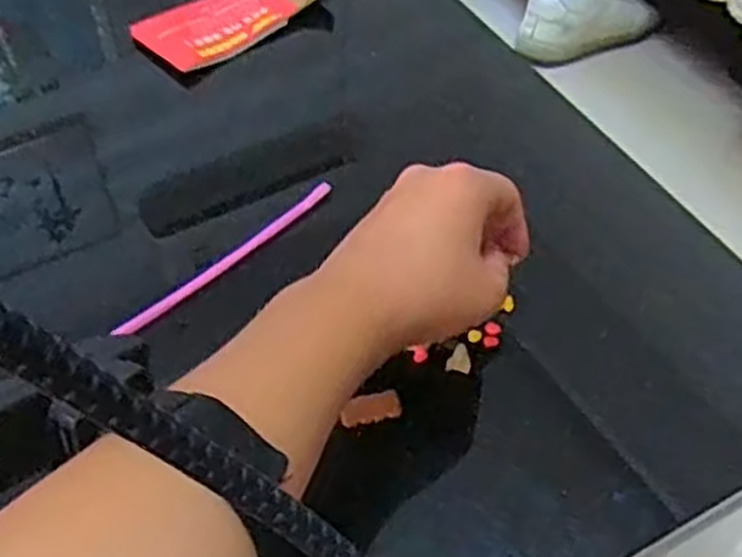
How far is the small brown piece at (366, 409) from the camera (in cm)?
43.2
